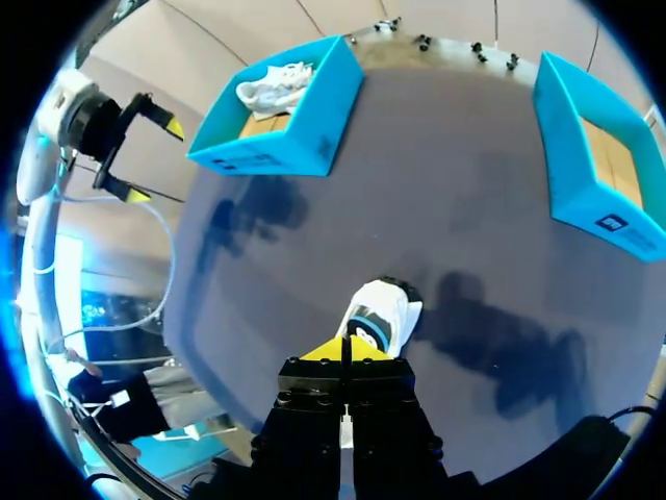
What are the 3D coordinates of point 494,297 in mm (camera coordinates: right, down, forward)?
(215, 60, 264)

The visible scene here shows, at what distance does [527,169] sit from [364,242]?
0.319 meters

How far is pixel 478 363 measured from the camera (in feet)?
0.847

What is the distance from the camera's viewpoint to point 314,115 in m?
0.301

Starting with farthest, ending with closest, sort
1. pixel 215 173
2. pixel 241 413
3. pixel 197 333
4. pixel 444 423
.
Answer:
pixel 215 173, pixel 197 333, pixel 241 413, pixel 444 423

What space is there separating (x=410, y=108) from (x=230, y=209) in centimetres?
47.8

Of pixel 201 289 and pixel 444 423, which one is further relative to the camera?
pixel 201 289

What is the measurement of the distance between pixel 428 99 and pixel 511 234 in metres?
0.307

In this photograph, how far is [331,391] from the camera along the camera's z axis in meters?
0.072

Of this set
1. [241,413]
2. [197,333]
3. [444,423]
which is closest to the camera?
[444,423]

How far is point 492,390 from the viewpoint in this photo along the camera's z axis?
0.239 m

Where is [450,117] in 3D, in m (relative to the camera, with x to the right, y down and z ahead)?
(0.193, -0.262, 0.319)

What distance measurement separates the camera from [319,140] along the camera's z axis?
33.7 cm

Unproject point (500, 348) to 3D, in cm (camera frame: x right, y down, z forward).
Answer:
(22.8, 13.8, 24.9)

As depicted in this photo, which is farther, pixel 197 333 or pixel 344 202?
pixel 197 333

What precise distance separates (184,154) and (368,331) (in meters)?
1.830

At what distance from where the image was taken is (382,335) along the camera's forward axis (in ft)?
0.722

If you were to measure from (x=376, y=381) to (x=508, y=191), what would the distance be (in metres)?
0.352

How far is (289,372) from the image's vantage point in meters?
0.076

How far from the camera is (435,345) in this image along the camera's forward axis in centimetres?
28.8

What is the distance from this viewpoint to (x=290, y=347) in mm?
375

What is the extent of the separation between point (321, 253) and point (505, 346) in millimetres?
341

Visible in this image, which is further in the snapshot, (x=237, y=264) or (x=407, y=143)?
(x=237, y=264)
